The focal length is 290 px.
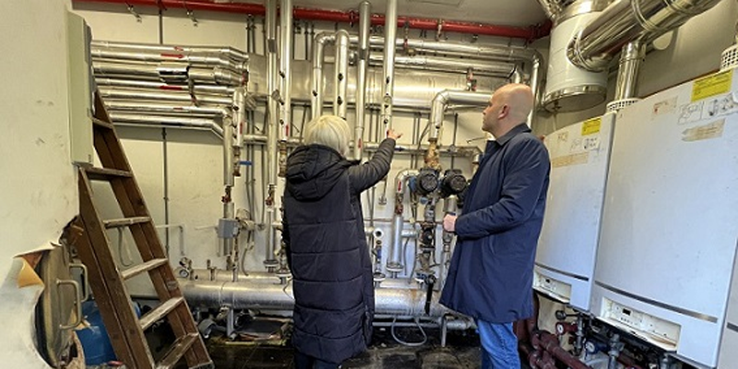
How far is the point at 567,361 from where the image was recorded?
1624 mm

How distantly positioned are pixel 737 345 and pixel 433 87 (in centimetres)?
211

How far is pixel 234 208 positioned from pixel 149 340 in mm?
1131

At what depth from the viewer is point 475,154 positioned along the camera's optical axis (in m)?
2.42

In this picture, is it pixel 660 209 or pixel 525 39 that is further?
pixel 525 39

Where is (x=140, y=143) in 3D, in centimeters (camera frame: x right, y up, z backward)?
(-194, 35, -247)

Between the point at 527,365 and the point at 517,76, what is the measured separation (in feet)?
7.23

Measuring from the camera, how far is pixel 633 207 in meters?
1.25

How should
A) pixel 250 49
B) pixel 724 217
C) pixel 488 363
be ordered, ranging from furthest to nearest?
pixel 250 49 → pixel 488 363 → pixel 724 217

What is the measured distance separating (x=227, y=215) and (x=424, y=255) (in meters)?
1.61

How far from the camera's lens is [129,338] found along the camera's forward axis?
1363mm

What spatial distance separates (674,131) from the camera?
1108 mm

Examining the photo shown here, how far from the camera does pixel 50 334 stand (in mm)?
607

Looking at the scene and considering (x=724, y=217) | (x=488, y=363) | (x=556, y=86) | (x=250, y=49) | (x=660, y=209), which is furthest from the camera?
(x=250, y=49)

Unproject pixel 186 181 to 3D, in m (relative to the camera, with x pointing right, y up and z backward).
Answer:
(-1.58, 0.03, -2.52)

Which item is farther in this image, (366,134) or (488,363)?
(366,134)

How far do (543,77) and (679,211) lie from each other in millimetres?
1664

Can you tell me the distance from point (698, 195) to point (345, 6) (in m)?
2.35

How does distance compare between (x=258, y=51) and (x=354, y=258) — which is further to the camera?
(x=258, y=51)

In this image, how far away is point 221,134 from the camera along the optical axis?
7.48 feet

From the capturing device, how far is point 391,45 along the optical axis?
83.7 inches

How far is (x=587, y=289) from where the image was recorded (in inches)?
57.0

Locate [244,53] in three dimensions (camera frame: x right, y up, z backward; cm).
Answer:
(-96, 102, -225)
